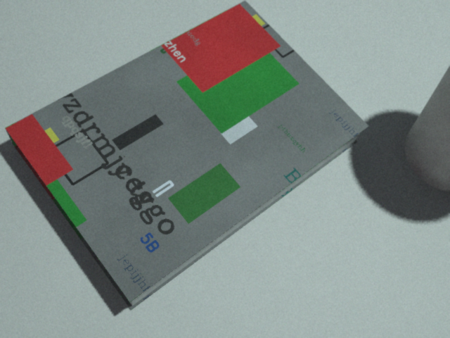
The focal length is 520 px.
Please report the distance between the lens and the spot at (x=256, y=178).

About 334 mm.

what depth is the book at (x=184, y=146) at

About 338 mm.

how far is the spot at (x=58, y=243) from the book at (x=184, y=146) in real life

About 100 mm.

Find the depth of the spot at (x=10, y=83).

About 368 mm.

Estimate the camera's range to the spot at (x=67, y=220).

About 330 mm.

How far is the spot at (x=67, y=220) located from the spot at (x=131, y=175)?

About 51 mm.

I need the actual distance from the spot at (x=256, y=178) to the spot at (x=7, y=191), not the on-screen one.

About 161 mm.

